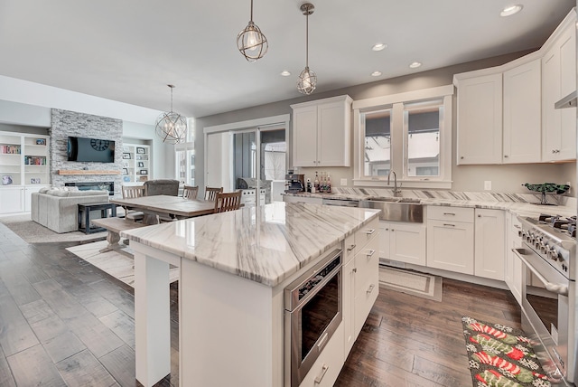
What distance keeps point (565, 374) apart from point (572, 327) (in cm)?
25

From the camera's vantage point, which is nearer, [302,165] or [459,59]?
[459,59]

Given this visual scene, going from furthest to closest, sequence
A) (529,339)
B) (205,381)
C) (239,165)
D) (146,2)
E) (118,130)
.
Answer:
(118,130), (239,165), (146,2), (529,339), (205,381)

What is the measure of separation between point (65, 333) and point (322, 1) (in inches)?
134

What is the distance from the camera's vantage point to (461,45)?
2.90m

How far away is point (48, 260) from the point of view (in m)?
3.39

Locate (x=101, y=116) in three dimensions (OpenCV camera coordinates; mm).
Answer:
(-6777, -2792, 9078)

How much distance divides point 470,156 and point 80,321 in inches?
171

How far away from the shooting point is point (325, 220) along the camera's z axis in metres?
1.78

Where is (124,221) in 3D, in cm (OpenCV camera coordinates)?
(-250, 43, 381)

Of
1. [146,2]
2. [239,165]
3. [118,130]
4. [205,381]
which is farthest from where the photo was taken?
[118,130]

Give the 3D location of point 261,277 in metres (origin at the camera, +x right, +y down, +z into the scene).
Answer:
(-0.09, 0.27, 0.80)

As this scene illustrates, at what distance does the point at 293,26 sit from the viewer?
2588mm

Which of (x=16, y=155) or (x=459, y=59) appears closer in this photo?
(x=459, y=59)

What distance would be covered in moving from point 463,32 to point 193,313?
11.5 feet

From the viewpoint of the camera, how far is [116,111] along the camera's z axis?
29.5 feet

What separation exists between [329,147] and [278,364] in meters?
3.60

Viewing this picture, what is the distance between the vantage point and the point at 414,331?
77.7 inches

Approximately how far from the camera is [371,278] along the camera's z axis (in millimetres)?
2000

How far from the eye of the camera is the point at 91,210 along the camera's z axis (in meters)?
5.02

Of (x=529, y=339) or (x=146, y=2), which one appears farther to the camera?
(x=146, y=2)

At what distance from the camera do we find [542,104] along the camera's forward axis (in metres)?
2.54

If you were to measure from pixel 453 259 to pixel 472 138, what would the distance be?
1.48m
